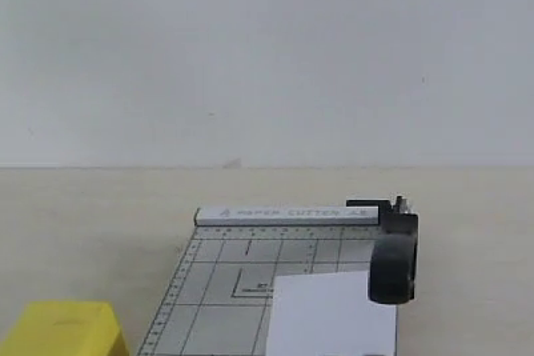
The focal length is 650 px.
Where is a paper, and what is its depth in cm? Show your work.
Position in the image: (325, 316)
Endpoints: (269, 328), (396, 320)
Apparent span = sqrt((396 - 269)**2 + (328 - 320)**2) = 127 px
Physical span ~ 9.3 cm
Distance from the camera = focal length * physical span / apparent span = 650 * 9.3 / 127 = 47.6 cm
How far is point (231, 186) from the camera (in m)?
0.71
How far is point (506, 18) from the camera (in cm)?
60.8
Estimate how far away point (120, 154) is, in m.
0.74
